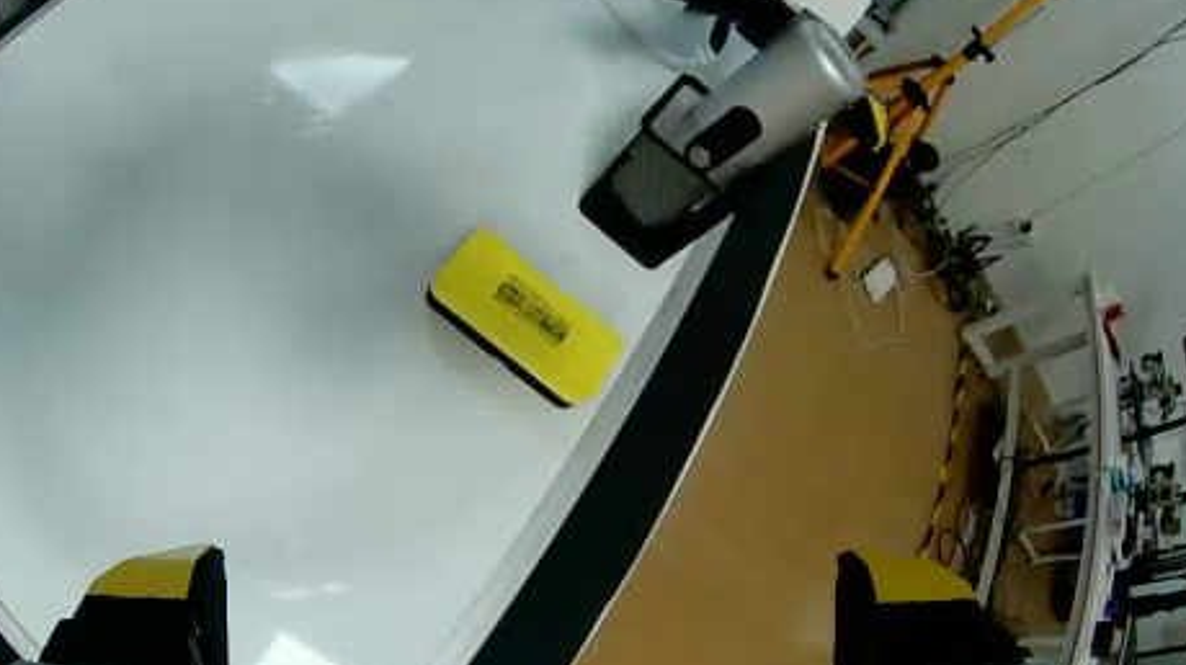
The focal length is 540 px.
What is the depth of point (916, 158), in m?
1.526
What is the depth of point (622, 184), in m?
0.337
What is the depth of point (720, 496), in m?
1.257
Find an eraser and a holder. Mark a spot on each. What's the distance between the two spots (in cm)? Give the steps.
Eraser: at (524, 315), depth ≈ 30.1 cm
Holder: at (653, 192), depth ≈ 32.5 cm
Gap across the image ≈ 11.1 cm
Depth gap = 32.5 − 30.1 = 2.4 cm
Total distance = √(gap across the image² + depth gap²) = √(11.1² + 2.4²) = 11.4 cm
